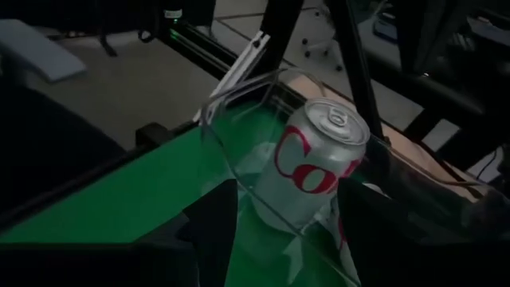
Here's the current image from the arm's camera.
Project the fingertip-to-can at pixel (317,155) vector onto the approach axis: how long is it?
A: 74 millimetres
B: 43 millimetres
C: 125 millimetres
A: 74 millimetres
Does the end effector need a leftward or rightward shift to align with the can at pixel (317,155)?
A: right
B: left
A: right
